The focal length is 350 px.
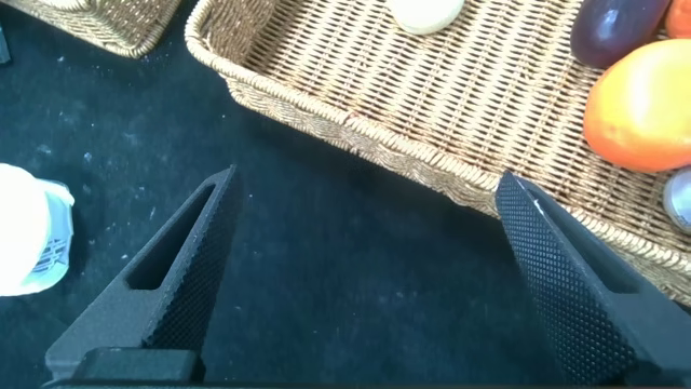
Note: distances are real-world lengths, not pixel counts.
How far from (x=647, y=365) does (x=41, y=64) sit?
470 millimetres

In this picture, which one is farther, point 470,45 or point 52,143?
point 52,143

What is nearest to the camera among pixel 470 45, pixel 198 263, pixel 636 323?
pixel 636 323

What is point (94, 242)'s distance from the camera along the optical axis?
28.9cm

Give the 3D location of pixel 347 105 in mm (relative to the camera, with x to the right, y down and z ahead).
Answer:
(3, -73, 274)

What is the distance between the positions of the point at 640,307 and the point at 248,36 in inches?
11.63

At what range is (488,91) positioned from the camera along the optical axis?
25.9 cm

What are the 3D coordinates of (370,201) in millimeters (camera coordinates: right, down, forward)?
(21, 2, 261)

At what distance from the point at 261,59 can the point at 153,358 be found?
27.3 cm

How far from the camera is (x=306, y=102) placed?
0.210 m

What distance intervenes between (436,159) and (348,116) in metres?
0.056

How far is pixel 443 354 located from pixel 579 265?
177mm

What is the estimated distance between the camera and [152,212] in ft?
0.942

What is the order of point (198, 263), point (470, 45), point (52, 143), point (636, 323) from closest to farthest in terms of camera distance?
point (636, 323) < point (198, 263) < point (470, 45) < point (52, 143)

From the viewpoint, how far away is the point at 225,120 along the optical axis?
11.59 inches

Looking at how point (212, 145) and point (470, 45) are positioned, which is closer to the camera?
point (470, 45)

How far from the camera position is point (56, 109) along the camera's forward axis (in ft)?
1.059

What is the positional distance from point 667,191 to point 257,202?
27.6cm

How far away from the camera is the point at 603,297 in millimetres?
72

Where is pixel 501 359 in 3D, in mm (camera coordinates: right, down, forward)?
(103, 104, 225)

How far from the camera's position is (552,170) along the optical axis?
0.793 ft

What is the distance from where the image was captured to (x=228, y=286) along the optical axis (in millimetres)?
266

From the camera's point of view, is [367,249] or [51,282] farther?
[51,282]
